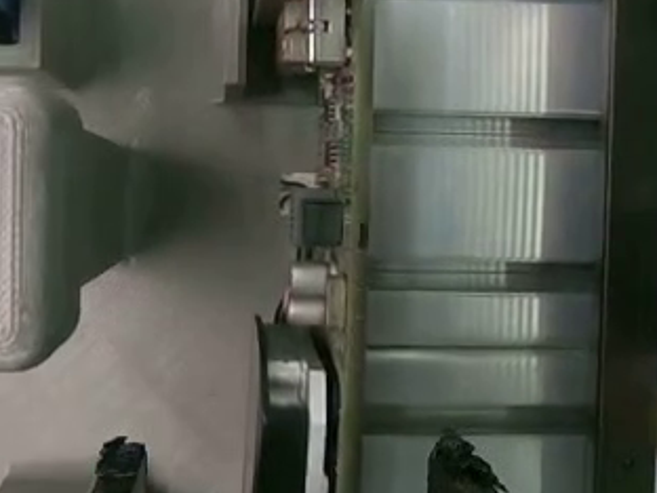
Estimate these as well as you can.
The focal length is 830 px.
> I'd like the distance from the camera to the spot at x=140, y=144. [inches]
8.4 in, roughly.
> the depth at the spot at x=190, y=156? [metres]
0.215 m from the camera.
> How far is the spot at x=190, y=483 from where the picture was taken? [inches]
It's roughly 8.7 in from the lens.
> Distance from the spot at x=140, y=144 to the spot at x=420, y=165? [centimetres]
Roughly 7.6 cm.
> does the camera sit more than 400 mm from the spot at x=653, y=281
No.
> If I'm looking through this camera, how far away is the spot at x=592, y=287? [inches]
Roughly 9.2 in from the viewpoint.
